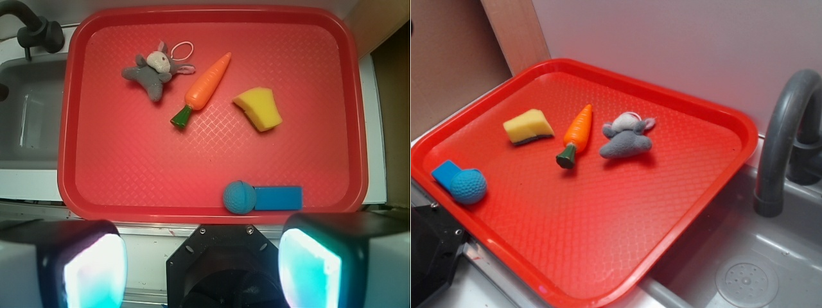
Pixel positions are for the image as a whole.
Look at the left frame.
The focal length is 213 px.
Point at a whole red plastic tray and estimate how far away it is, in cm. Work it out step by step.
Location: (78, 160)
Endpoints: (61, 113), (363, 115)
Apparent size = √((363 − 61)² + (115 − 113)²) = 302 px
Physical size ≈ 37.9 cm
Distance from the camera = focal length × physical size / apparent size = 213 × 37.9 / 302 = 26.7 cm
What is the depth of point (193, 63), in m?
0.274
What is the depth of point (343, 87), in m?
0.270
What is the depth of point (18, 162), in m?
0.274
